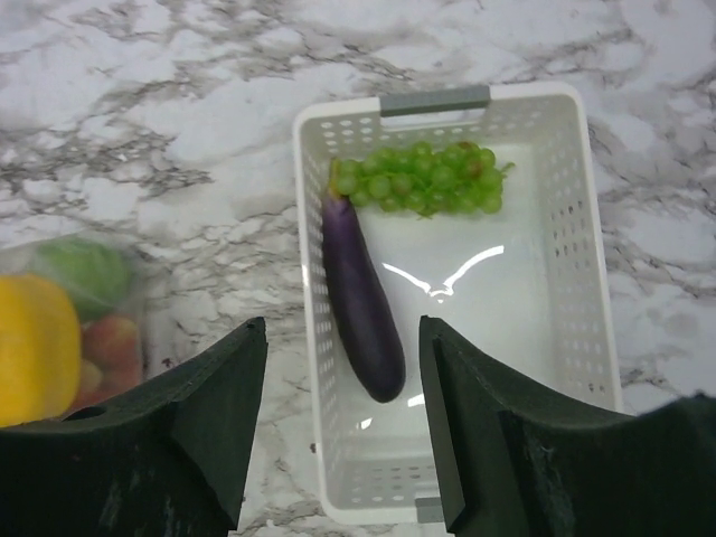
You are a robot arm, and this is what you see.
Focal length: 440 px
Does the end effector need a leftward or rightward shift to align with the white basket located at <516, 276>? Answer: Right.
Does the end effector need a leftward or rightward shift to align with the yellow lemon located at <40, 352>? Answer: Left.
gap between jaw tips and the purple eggplant located at <361, 310>? Round it. Answer: Approximately 19 cm.
Please tell me the depth of the white basket located at <516, 276> as seen from the camera. Round it. Answer: Approximately 38 cm.
